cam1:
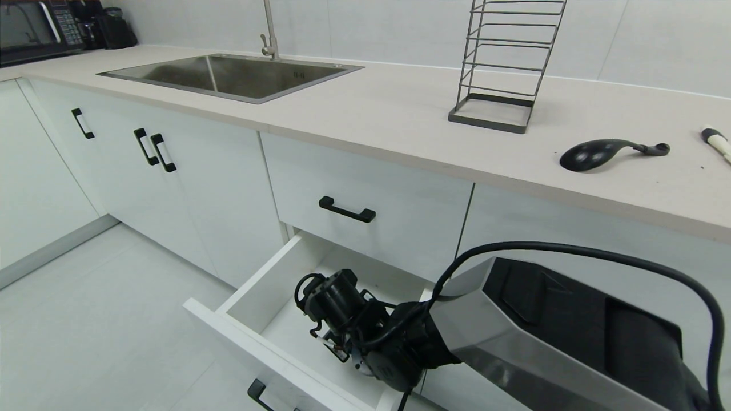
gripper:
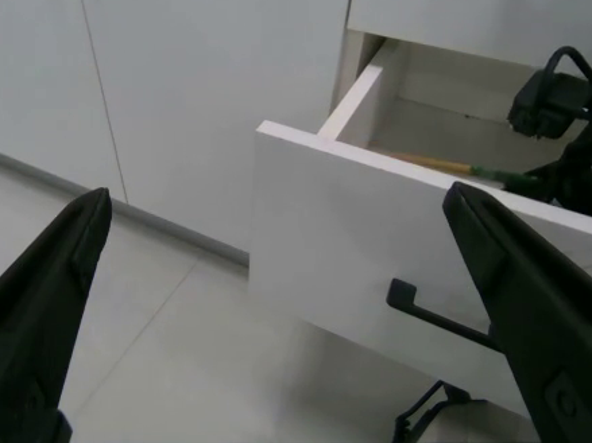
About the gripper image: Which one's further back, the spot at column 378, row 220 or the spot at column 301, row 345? spot at column 301, row 345
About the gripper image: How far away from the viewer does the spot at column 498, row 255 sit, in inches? 4.3
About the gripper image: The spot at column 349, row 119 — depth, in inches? 17.1
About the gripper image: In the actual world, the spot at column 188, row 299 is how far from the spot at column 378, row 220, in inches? 22.0
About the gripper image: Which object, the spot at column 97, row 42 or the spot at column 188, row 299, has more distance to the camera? spot at column 188, row 299
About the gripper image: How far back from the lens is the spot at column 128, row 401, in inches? 26.5
